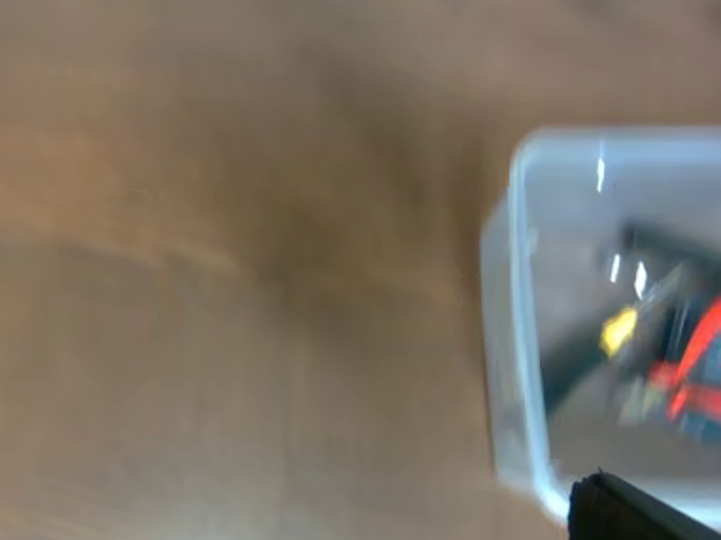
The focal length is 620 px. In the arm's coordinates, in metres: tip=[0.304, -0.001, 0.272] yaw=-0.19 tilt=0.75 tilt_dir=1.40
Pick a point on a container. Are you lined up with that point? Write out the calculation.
Container: pixel (659, 227)
Going straight down, the gripper lands at: (274, 482)
Offset right in the picture ≈ 0.247 m
Offset up in the picture ≈ 0.160 m
Picture right, in the arm's axes = (cos(yaw), sin(yaw)) = (cos(-0.19), sin(-0.19)) = (0.982, -0.189)
Picture up, in the arm's axes = (-sin(yaw), cos(yaw)) = (0.189, 0.982)
Move = offset right × picture right + offset up × picture up = 0.247 × (0.982, -0.189) + 0.160 × (0.189, 0.982) = (0.273, 0.110) m
Goal = tip + move = (0.304, -0.001) + (0.273, 0.110) = (0.577, 0.109) m
Distance to move = √(0.273² + 0.110²) = 0.294 m
Lined up (within 0.02 m)? 0.294 ≥ 0.02, so no
